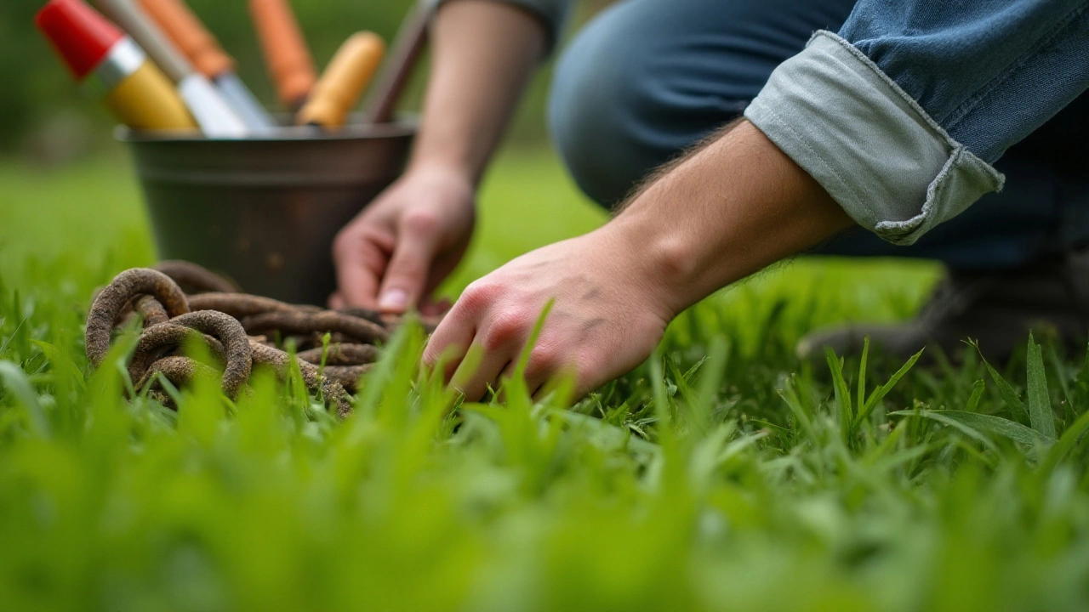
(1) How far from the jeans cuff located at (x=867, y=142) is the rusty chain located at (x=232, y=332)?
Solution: 40.7 cm
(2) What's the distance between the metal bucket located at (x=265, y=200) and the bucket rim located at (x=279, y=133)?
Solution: 10.6 cm
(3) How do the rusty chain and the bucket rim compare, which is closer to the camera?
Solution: The rusty chain
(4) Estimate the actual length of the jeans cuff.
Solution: 14.0 cm
